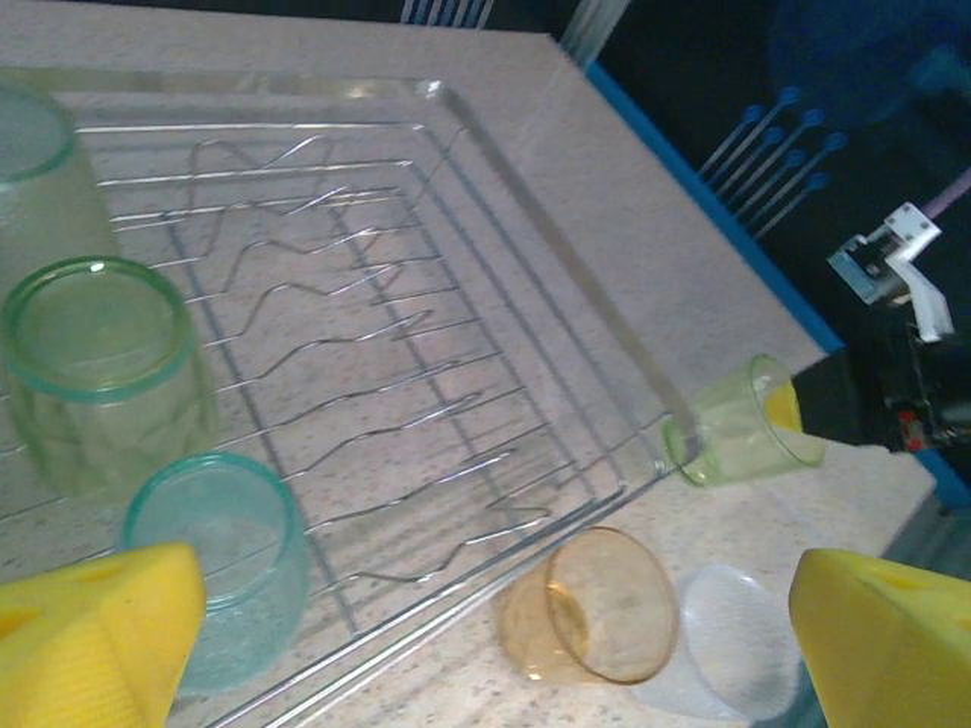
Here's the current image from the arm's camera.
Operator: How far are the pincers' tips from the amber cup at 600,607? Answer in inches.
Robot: 11.4 inches
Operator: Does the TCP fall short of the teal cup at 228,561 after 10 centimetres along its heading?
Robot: no
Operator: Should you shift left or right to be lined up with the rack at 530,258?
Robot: right
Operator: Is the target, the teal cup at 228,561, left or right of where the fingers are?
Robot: left
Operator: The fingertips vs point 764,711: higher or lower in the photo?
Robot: higher
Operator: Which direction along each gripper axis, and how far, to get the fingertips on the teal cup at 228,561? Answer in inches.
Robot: 3.3 inches to the left, 2.7 inches down, 2.7 inches forward
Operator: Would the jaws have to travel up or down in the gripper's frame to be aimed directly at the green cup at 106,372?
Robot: down
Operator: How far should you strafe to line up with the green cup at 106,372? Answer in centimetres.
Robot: 13.9 centimetres to the left
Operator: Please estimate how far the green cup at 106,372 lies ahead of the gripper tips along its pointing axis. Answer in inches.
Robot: 4.5 inches
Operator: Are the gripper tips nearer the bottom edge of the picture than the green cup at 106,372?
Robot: yes
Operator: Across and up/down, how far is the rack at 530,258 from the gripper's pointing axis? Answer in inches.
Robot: 1.2 inches to the right, 3.2 inches down
